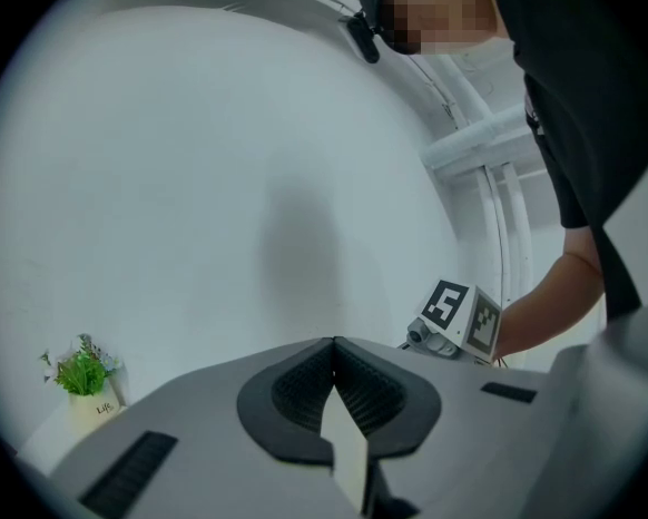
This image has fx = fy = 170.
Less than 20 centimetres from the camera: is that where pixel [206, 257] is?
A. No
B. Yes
A.
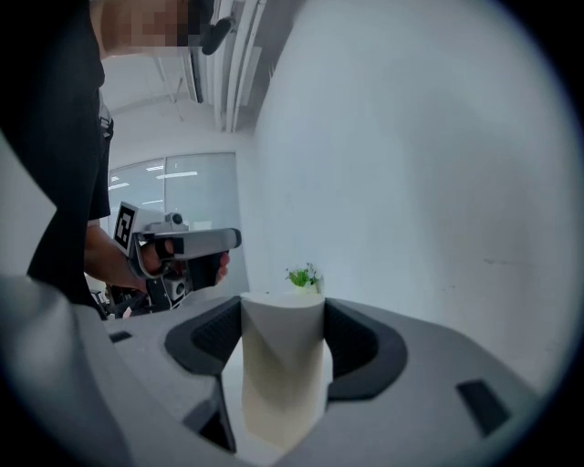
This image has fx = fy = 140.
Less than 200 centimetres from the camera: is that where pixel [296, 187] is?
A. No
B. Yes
B.
